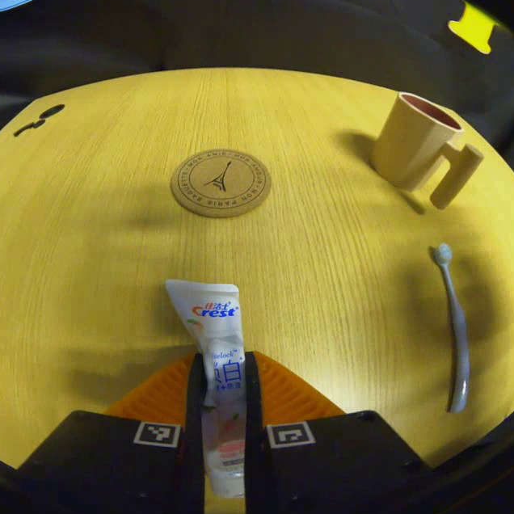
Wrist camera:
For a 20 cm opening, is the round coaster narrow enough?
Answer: yep
